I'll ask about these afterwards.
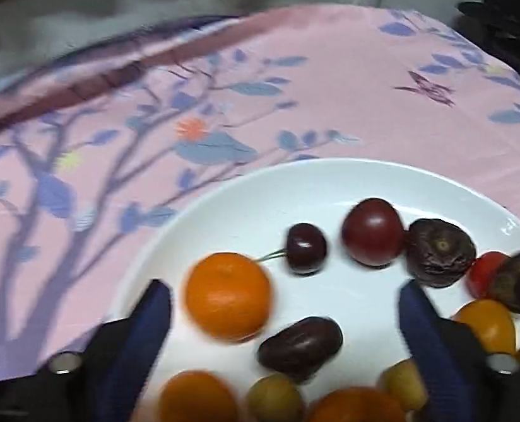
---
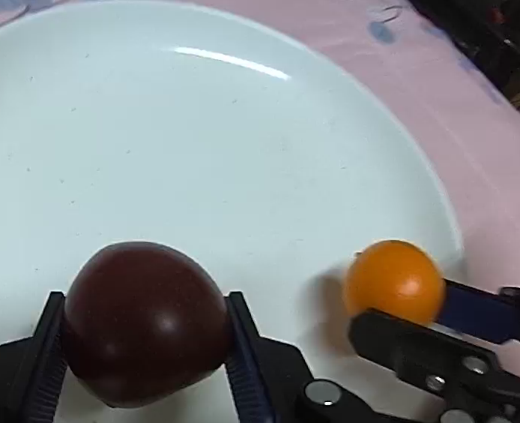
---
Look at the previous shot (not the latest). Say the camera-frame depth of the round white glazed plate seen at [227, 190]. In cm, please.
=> 23.5cm.
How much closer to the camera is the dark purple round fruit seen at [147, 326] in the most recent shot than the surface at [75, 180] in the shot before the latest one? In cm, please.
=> 18.9cm.
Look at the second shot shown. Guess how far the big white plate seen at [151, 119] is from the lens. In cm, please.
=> 22.8cm.
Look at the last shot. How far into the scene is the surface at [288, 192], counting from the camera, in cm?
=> 23.5cm.
